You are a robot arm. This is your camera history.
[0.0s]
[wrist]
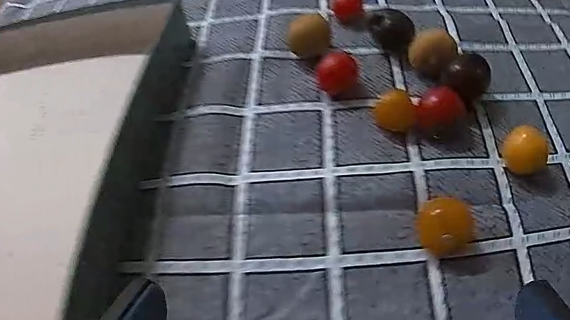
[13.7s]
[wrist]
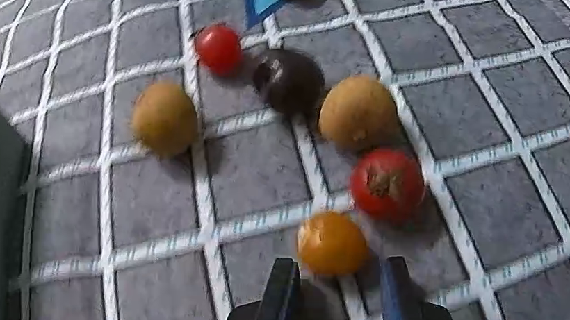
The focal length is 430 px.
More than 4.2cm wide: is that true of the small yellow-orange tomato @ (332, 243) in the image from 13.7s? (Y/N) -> N.
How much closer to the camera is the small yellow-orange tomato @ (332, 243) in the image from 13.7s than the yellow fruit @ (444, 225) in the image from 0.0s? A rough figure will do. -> 4cm.
